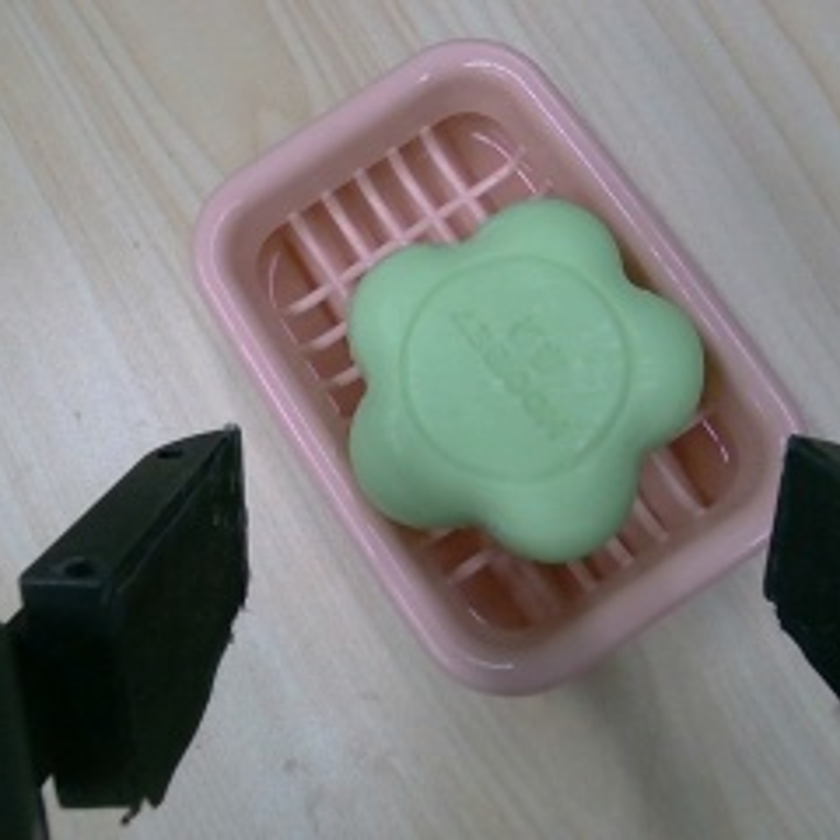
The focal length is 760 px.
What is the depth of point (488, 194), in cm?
17.0
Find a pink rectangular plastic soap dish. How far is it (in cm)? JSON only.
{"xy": [456, 141], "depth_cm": 17.1}
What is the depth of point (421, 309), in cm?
13.1
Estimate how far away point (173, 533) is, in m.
0.075
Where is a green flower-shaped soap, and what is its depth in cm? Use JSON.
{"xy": [530, 358], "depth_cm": 12.8}
